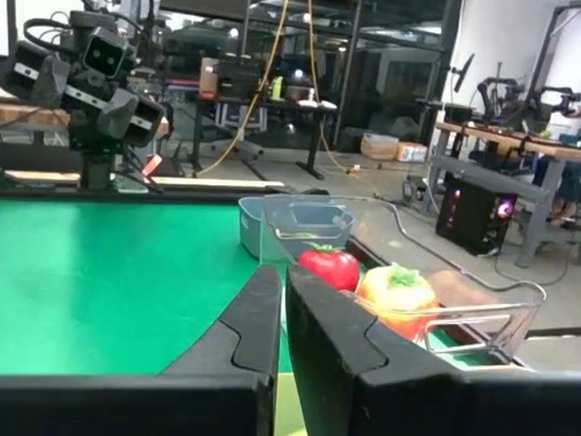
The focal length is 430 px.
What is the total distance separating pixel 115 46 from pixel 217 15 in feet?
11.193

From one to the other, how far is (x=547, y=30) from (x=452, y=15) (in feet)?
3.095

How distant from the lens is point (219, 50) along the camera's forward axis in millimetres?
3832

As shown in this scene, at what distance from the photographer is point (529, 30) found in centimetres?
476.9

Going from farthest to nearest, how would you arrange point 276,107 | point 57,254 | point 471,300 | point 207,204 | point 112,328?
point 276,107 → point 207,204 → point 57,254 → point 471,300 → point 112,328

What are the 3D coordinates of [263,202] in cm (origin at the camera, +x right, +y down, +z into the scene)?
(-4.1, -2.3, 62.1)

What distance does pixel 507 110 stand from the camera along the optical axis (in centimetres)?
358.8

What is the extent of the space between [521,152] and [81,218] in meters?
3.119

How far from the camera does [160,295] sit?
45.3 centimetres

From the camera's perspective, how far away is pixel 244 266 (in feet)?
1.815

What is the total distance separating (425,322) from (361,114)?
194.26 inches

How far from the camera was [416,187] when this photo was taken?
409.1cm

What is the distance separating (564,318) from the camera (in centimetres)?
245.9

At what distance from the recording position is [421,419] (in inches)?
1.81

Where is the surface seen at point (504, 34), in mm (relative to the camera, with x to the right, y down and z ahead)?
(2277, -1974, 4840)

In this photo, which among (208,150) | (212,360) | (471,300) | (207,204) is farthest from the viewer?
(208,150)

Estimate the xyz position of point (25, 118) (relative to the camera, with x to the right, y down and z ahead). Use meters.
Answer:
(-0.903, -0.341, 1.389)

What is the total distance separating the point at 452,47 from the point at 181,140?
3.313 meters

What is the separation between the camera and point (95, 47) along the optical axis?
506mm

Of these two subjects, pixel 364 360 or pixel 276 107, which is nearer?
pixel 364 360

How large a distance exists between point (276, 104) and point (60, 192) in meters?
2.991

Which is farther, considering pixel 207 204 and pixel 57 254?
pixel 207 204

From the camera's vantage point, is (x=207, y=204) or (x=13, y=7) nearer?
(x=207, y=204)
